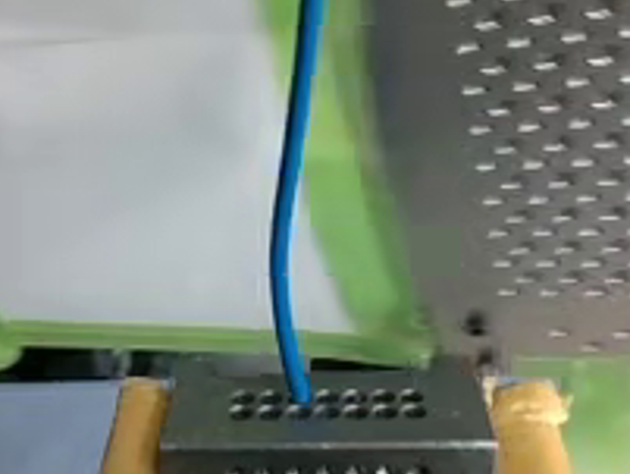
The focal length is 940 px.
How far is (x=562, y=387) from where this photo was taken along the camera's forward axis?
19.77 inches

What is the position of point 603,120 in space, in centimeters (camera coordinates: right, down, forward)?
(11.4, -4.6, 37.5)

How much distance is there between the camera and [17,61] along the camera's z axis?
1.495 ft

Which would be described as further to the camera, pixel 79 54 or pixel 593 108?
pixel 79 54

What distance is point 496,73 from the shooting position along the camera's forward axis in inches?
14.68

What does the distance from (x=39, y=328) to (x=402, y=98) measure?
32.5cm

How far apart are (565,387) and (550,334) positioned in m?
0.045

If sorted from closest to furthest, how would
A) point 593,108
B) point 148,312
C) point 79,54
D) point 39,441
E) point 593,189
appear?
point 593,108 < point 593,189 < point 79,54 < point 148,312 < point 39,441

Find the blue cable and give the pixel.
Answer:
(299,111)

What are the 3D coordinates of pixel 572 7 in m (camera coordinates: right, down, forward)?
(0.093, -0.082, 0.344)

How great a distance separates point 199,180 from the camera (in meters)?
0.465

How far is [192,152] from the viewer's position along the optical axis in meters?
0.452

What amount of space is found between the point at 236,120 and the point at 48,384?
270 mm

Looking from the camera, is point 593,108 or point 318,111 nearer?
point 593,108

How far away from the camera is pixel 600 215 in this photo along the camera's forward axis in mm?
410

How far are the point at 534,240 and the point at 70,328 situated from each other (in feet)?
1.019

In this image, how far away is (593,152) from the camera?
0.387 meters

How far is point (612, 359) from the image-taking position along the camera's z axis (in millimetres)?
476
